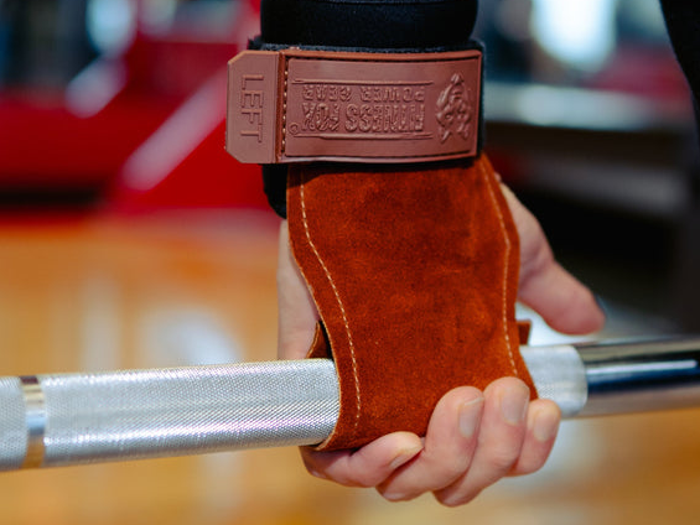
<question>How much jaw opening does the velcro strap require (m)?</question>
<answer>0.035 m</answer>
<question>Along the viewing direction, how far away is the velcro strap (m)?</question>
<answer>0.586 m</answer>
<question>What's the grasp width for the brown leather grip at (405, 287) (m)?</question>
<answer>0.064 m</answer>
